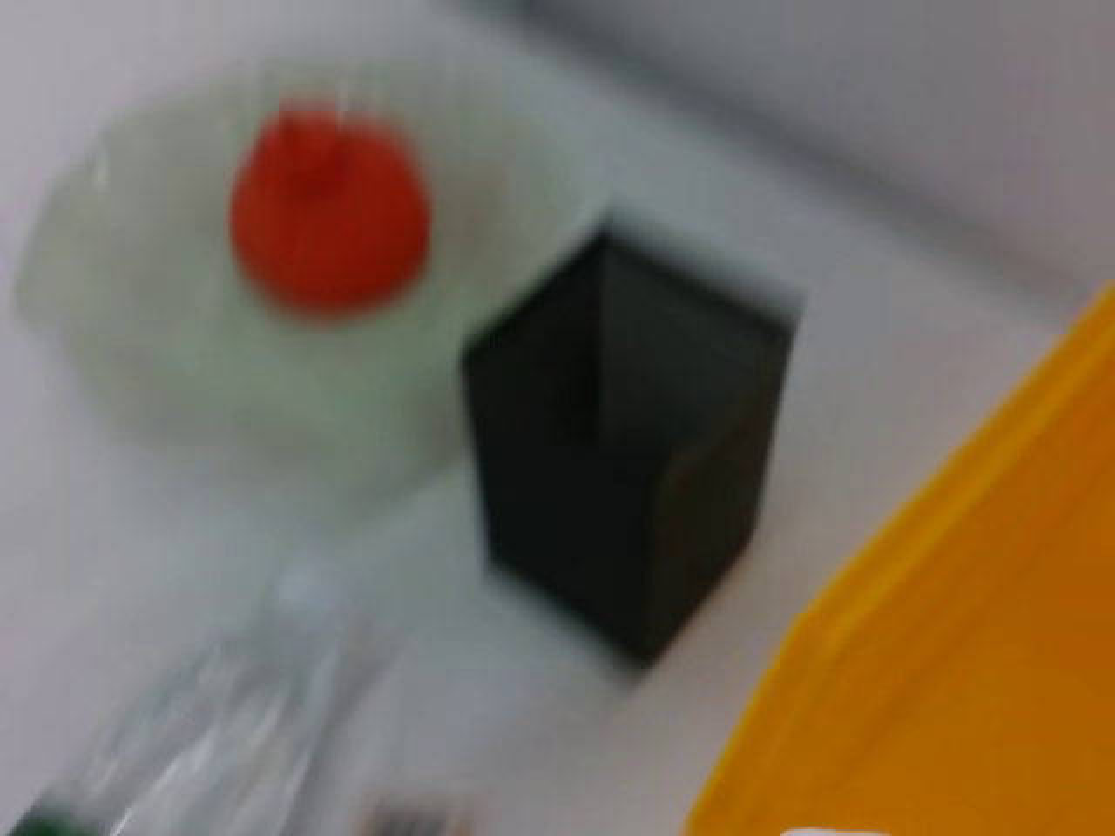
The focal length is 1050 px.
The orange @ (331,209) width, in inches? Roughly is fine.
About 3 inches, judging by the image.

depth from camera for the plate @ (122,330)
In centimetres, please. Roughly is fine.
44 centimetres, roughly.

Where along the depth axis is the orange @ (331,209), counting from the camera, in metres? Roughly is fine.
0.43 metres, roughly.

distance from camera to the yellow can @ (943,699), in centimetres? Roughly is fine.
The depth is 35 centimetres.

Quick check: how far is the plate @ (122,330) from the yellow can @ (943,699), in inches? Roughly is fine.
Roughly 13 inches.

